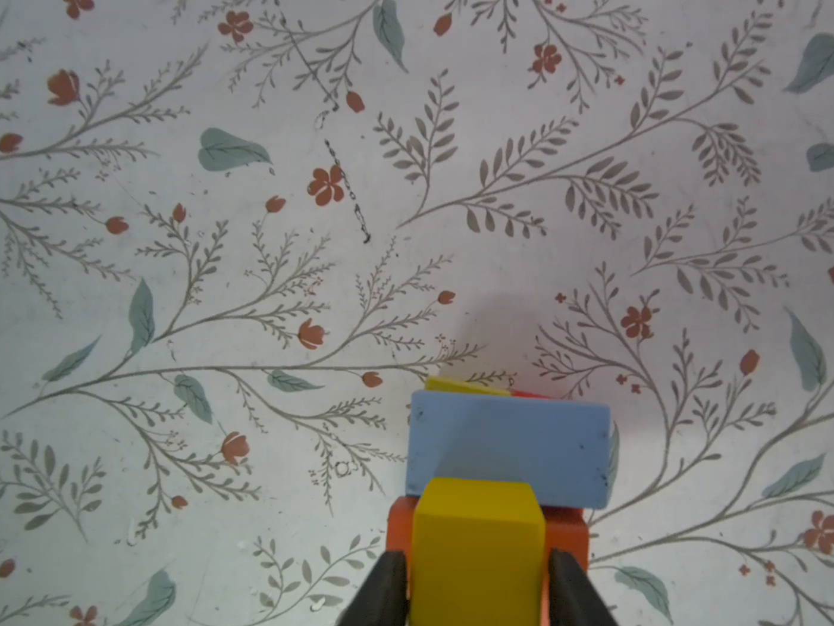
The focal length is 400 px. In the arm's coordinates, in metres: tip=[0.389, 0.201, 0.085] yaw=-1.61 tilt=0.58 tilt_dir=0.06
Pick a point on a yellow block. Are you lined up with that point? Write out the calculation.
Yellow block: pixel (479, 522)
Going straight down, the gripper lands at: (472, 574)
Gap right in the picture ~ 0.001 m
Gap up in the picture ~ 0.013 m
Picture right, in the arm's axes = (cos(yaw), sin(yaw)) = (cos(-1.61), sin(-1.61)) = (-0.039, -0.999)
Picture up, in the arm's axes = (-sin(yaw), cos(yaw)) = (0.999, -0.039)
Move = gap right * picture right + gap up * picture up = 0.001 * (-0.039, -0.999) + 0.013 * (0.999, -0.039) = (0.013, -0.002) m
Goal = tip + move = (0.389, 0.201) + (0.013, -0.002) = (0.402, 0.199) m
Distance to move = sqrt(0.013**2 + (-0.002)**2) = 0.013 m
Lined up (within 0.02 m)? 0.013 < 0.02, so yes
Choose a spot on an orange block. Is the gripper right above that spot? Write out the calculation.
Orange block: pixel (566, 529)
Going straight down, the gripper lands at: (472, 574)
Gap right in the picture ~ 0.026 m
Gap up in the picture ~ 0.003 m
Picture right, in the arm's axes = (cos(yaw), sin(yaw)) = (cos(-1.61), sin(-1.61)) = (-0.039, -0.999)
Picture up, in the arm's axes = (-sin(yaw), cos(yaw)) = (0.999, -0.039)
Move = gap right * picture right + gap up * picture up = 0.026 * (-0.039, -0.999) + 0.003 * (0.999, -0.039) = (0.002, -0.026) m
Goal = tip + move = (0.389, 0.201) + (0.002, -0.026) = (0.391, 0.175) m
Distance to move = sqrt(0.002**2 + (-0.026)**2) = 0.026 m
Lined up (within 0.02 m)? 0.026 >= 0.02, so no
